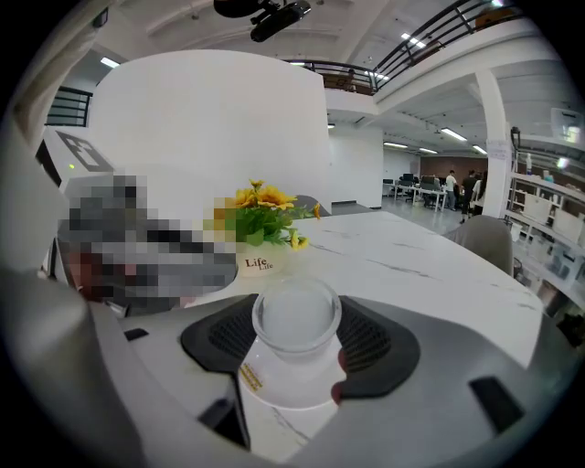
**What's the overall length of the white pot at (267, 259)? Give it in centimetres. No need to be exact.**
About 10 cm, I think.

